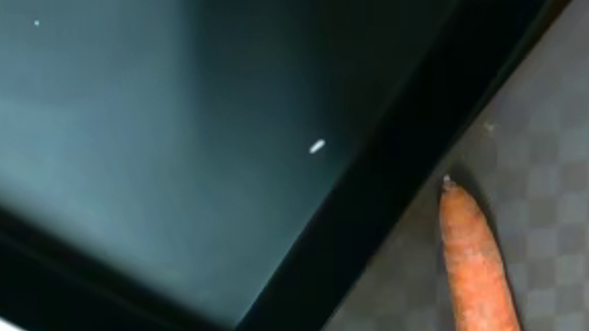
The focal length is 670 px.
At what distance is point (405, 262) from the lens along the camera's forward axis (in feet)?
0.830

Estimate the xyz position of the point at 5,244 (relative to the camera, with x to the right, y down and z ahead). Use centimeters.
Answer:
(-9.9, 2.7, 21.9)

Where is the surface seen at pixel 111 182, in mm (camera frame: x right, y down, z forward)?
(-63, 6, 225)

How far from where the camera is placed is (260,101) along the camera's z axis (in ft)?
0.761

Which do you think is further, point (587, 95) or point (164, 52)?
point (587, 95)

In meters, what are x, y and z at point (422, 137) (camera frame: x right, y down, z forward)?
(0.041, -0.009, 0.225)

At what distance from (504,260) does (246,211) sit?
0.103 m

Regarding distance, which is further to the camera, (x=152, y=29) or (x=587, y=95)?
(x=587, y=95)

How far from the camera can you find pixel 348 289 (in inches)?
8.39

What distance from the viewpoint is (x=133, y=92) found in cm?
22.3

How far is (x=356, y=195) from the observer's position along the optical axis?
0.237 m

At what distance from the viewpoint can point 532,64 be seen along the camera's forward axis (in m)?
0.251

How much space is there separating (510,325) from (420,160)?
0.074 m

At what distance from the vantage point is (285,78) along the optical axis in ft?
0.764

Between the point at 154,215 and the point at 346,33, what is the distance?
0.091 metres

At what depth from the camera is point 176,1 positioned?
0.221 meters

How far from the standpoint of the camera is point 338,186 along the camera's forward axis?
24.1 cm

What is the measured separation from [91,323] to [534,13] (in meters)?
0.171

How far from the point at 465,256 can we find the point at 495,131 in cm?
4.8

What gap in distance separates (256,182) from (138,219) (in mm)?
44

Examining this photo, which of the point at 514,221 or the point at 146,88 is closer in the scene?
the point at 146,88
